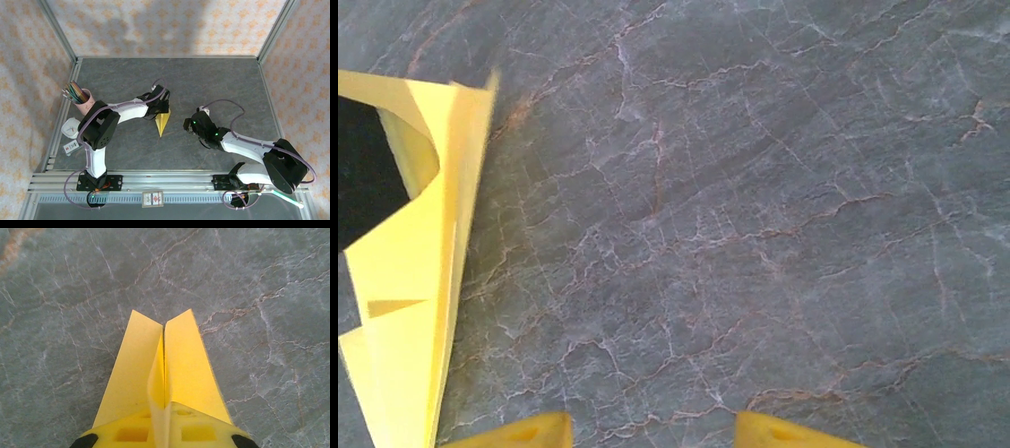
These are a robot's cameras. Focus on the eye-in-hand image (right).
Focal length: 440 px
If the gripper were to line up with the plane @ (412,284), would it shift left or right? Looks like left.
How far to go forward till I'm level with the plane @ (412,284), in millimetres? The plane @ (412,284): 95 mm.
